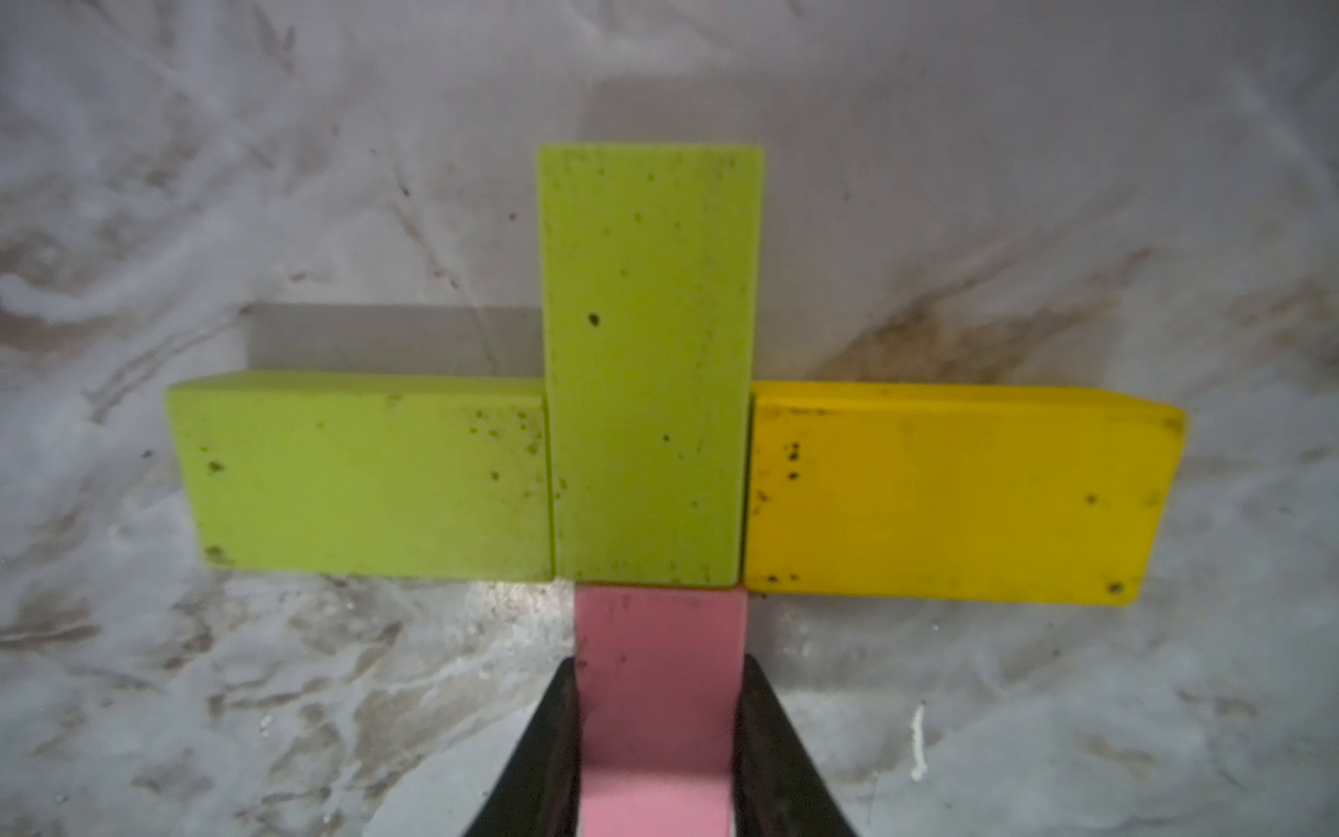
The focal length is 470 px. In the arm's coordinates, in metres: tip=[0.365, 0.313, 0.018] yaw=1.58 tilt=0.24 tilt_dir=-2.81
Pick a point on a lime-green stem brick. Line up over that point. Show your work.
Lime-green stem brick: at (648, 362)
Going straight down, the gripper lands at: (662, 682)
Error right in the picture ≈ -0.001 m
Error up in the picture ≈ 0.063 m
Picture right, in the arm's axes = (cos(yaw), sin(yaw)) = (cos(1.58), sin(1.58)) = (-0.009, 1.000)
Picture up, in the arm's axes = (-sin(yaw), cos(yaw)) = (-1.000, -0.009)
Move = error right × picture right + error up × picture up = -0.001 × (-0.009, 1.000) + 0.063 × (-1.000, -0.009) = (-0.063, -0.002) m
Goal = tip + move = (0.365, 0.313) + (-0.063, -0.002) = (0.302, 0.311) m
Length of the move = √((-0.063)² + (-0.002)²) = 0.063 m
Lined up already (within 0.02 m)? 0.063 ≥ 0.02, so no
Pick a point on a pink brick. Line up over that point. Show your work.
Pink brick: at (657, 725)
Going straight down, the gripper lands at: (662, 682)
Error right in the picture ≈ 0.000 m
Error up in the picture ≈ 0.004 m
Picture right, in the arm's axes = (cos(yaw), sin(yaw)) = (cos(1.58), sin(1.58)) = (-0.009, 1.000)
Picture up, in the arm's axes = (-sin(yaw), cos(yaw)) = (-1.000, -0.009)
Move = error right × picture right + error up × picture up = 0.000 × (-0.009, 1.000) + 0.004 × (-1.000, -0.009) = (-0.004, 0.000) m
Goal = tip + move = (0.365, 0.313) + (-0.004, 0.000) = (0.361, 0.313) m
Length of the move = √((-0.004)² + 0.000²) = 0.004 m
Lined up already (within 0.02 m)? 0.004 < 0.02, so yes
